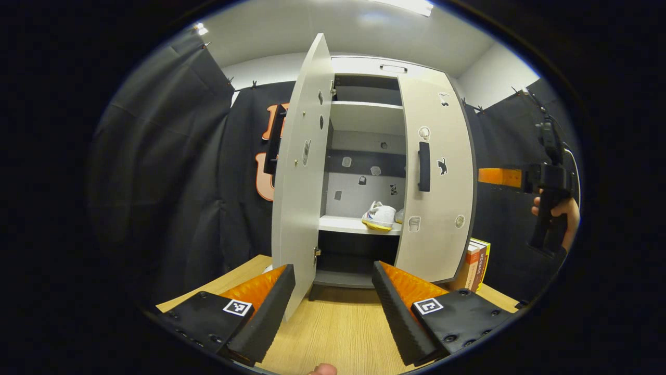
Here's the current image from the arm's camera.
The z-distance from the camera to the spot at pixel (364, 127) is 68.6 cm.
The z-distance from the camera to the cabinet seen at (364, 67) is 48.4 cm.
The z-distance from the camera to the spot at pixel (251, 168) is 93.7 cm.
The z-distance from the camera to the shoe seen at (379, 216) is 42.3 cm.
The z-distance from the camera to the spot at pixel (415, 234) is 40.7 cm.
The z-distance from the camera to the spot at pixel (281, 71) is 101.5 cm.
